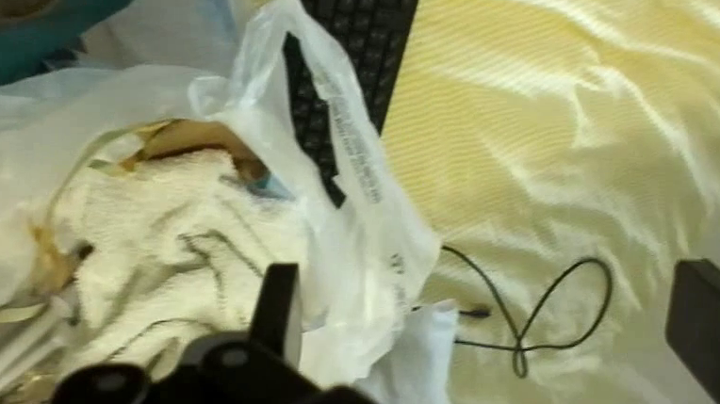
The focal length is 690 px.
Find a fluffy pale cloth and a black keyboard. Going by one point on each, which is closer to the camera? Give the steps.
Fluffy pale cloth: pixel (187, 235), depth ≈ 36.4 cm
Black keyboard: pixel (362, 0), depth ≈ 61.0 cm
Depths: 36.4 < 61.0
Closer: fluffy pale cloth
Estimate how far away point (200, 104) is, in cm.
32.2
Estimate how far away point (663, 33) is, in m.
0.81
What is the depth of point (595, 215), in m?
0.92
